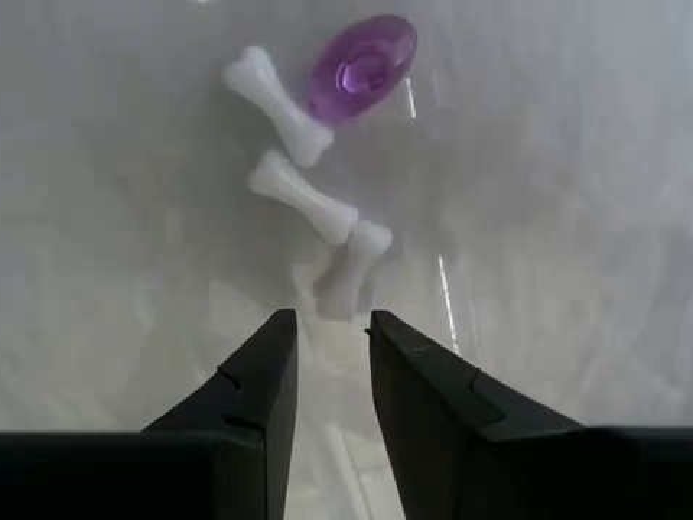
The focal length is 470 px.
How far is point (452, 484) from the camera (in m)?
0.07
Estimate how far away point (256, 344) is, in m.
0.09
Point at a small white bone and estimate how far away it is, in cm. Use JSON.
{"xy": [251, 78], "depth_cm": 9.1}
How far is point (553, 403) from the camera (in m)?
0.13
